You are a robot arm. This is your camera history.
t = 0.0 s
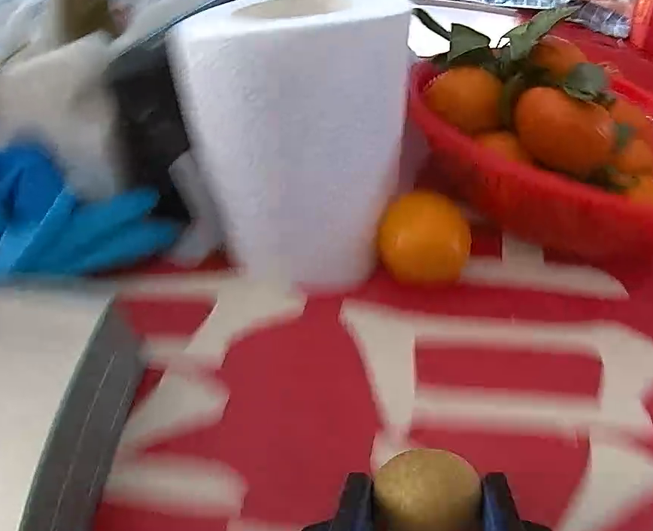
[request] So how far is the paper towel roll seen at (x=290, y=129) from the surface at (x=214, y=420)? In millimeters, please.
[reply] 94 millimetres
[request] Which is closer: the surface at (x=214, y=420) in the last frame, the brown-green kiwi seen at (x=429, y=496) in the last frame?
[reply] the brown-green kiwi seen at (x=429, y=496) in the last frame
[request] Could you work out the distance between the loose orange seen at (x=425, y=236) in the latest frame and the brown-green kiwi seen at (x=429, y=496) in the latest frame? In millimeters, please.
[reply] 93 millimetres
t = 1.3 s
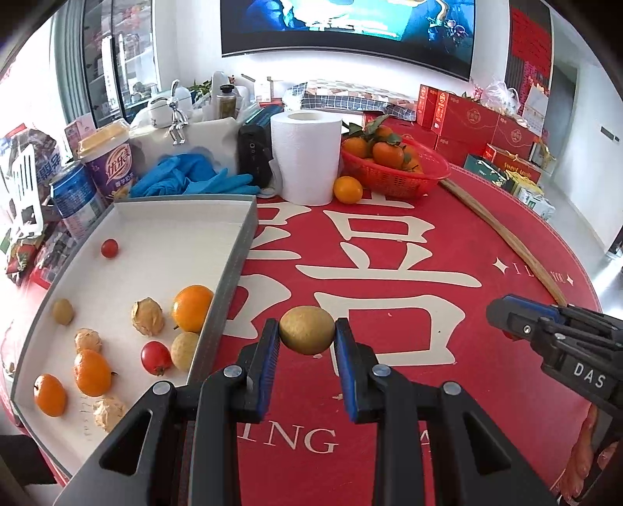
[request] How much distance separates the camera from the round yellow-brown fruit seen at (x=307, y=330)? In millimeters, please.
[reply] 104 millimetres
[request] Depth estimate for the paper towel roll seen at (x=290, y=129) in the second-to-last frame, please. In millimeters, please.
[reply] 140 millimetres
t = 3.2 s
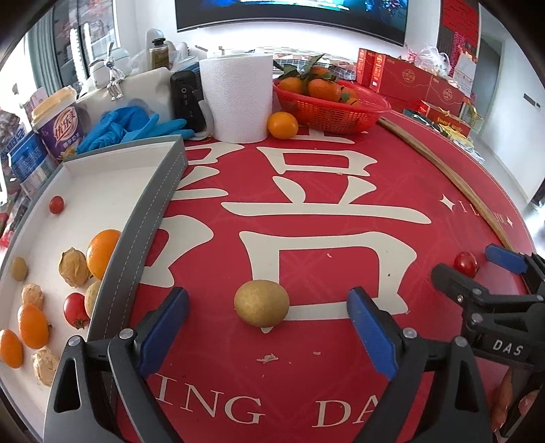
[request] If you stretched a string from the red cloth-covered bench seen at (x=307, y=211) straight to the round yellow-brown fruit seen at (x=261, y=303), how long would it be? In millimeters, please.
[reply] 86 millimetres
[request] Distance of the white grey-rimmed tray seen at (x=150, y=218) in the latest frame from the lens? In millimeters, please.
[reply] 131 millimetres
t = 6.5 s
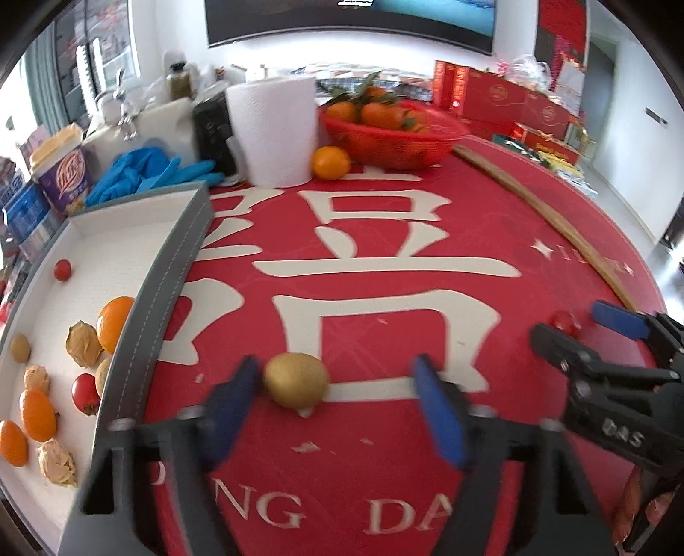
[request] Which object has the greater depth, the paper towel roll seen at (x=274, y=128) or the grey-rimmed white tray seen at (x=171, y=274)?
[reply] the paper towel roll
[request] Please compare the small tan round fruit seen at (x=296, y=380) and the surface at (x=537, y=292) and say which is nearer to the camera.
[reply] the small tan round fruit seen at (x=296, y=380)
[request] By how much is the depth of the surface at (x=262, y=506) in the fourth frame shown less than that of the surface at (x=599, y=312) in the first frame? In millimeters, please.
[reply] 80 millimetres
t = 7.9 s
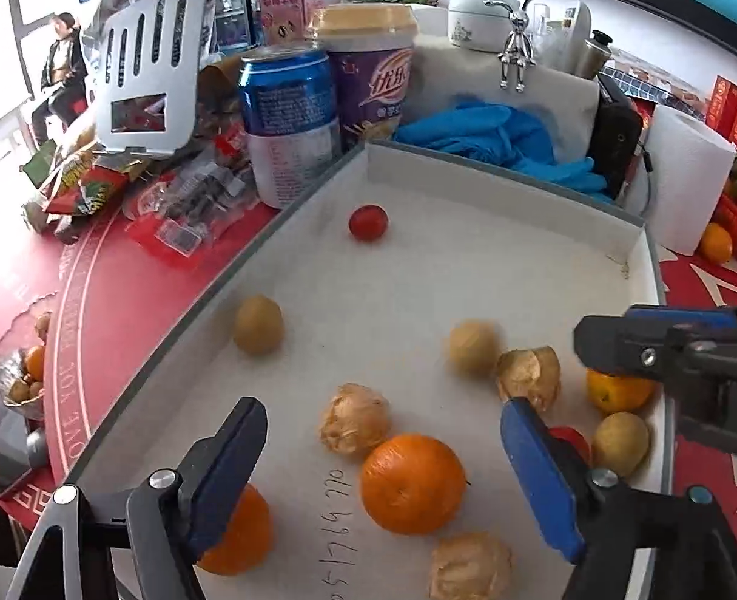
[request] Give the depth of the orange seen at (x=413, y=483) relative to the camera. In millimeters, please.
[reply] 104 millimetres
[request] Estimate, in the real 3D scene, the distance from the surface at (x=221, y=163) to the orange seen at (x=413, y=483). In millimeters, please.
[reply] 259 millimetres
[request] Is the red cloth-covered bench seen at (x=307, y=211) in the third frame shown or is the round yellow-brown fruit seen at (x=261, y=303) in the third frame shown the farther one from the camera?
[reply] the red cloth-covered bench
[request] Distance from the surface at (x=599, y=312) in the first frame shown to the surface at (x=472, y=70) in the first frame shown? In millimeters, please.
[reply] 119 millimetres
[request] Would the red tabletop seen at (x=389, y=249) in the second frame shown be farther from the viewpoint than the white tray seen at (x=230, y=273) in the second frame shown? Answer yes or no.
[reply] yes
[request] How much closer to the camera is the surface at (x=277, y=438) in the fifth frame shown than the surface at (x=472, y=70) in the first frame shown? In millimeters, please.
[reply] 41 millimetres
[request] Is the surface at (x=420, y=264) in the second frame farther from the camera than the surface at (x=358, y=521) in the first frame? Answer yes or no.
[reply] yes
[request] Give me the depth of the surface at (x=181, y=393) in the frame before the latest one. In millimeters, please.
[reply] 111 millimetres
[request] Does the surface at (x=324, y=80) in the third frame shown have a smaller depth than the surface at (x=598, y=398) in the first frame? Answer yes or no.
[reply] no
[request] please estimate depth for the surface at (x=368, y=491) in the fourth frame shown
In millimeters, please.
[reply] 87 millimetres
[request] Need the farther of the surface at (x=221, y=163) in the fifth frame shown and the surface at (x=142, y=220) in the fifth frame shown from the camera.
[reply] the surface at (x=221, y=163) in the fifth frame shown
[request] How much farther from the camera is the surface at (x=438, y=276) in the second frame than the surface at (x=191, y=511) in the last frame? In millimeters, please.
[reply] 142 millimetres
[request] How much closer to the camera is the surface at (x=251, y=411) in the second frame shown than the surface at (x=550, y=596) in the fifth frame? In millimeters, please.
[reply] 33 millimetres
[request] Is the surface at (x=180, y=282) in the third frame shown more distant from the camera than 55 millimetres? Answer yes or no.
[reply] yes
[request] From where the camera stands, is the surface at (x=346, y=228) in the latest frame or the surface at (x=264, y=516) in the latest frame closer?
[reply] the surface at (x=264, y=516) in the latest frame
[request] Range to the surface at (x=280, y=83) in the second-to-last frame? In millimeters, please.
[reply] 152 millimetres
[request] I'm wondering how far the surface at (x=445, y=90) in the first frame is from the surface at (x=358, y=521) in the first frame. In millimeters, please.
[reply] 172 millimetres
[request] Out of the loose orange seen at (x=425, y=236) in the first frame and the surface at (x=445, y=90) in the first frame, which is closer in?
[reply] the loose orange seen at (x=425, y=236) in the first frame
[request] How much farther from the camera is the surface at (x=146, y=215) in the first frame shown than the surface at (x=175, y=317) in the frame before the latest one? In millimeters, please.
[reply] 57 millimetres
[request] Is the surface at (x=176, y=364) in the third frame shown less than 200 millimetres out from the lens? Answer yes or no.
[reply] yes
